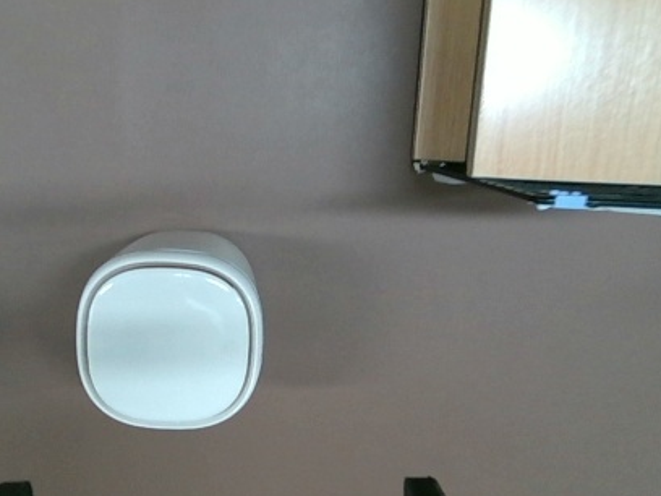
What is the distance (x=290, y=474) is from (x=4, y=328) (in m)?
0.311

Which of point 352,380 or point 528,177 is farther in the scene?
point 352,380

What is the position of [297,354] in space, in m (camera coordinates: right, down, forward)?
(-0.033, 0.101, 0.592)

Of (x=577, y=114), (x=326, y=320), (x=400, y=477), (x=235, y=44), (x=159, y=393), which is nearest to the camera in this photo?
(x=577, y=114)

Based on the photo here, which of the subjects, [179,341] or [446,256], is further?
[446,256]

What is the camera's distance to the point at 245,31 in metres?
0.529

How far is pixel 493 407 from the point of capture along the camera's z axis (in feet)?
2.055

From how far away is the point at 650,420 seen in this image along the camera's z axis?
2.131ft

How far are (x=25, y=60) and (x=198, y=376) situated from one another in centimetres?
31.0

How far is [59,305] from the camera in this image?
1.819 ft

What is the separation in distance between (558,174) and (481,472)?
35.1 cm

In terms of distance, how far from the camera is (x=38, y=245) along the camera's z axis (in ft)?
1.776

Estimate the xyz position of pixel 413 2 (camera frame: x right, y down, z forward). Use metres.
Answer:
(0.069, -0.208, 0.541)

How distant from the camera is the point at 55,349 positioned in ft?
1.843

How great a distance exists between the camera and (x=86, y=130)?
52.8 cm

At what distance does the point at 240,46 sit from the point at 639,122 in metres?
0.309

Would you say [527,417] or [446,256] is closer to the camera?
[446,256]

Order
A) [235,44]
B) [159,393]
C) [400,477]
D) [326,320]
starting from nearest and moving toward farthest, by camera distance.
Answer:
[159,393] → [235,44] → [326,320] → [400,477]

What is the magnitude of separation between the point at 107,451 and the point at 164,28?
1.311ft

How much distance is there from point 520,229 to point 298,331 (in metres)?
0.225

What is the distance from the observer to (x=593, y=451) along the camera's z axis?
0.649 metres

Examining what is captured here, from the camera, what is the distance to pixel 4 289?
1.788 ft

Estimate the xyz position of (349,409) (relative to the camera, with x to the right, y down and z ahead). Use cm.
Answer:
(1.7, 15.7, 60.9)
